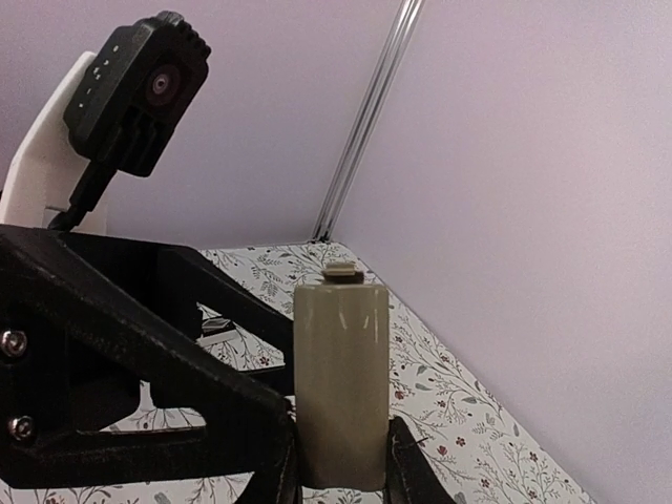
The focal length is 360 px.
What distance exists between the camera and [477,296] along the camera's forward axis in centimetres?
59.0

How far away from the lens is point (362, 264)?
78.9 cm

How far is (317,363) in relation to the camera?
0.083 m

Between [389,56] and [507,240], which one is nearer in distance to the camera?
[507,240]

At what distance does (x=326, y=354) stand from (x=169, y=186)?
0.588 meters

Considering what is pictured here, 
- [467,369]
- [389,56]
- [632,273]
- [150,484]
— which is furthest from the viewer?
[389,56]

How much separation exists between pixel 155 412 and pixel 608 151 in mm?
681

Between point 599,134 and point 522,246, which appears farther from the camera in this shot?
point 522,246

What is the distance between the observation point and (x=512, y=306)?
53.8cm

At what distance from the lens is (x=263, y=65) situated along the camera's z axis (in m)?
0.548

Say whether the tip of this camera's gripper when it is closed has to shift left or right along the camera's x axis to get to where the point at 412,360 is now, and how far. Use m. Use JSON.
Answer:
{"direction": "right", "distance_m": 0.123}

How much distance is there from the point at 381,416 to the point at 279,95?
2.049ft

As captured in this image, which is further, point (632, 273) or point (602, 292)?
point (602, 292)

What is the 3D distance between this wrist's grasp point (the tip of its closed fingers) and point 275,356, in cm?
41.0

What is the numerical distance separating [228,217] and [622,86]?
0.732 m

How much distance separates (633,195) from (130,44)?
22.21 inches

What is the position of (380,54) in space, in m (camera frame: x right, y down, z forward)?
(0.090, -0.408, 0.670)

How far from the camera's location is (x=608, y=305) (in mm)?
417

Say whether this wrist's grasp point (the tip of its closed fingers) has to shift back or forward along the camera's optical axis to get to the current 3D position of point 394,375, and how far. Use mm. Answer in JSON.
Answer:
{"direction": "forward", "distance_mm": 435}

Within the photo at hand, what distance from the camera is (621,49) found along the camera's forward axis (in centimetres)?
35.7

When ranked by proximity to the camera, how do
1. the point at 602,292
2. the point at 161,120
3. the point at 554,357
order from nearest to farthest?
the point at 161,120
the point at 602,292
the point at 554,357

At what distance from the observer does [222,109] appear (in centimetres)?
55.5

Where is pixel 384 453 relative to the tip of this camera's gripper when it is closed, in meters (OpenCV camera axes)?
(0.010, -0.001, -0.014)

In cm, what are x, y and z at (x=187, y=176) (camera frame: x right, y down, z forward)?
(-26.5, -12.8, 58.7)

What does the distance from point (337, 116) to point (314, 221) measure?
259 mm

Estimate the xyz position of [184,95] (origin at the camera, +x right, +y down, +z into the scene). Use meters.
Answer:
(-0.057, -0.058, 0.117)

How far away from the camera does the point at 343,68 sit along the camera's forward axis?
645 millimetres
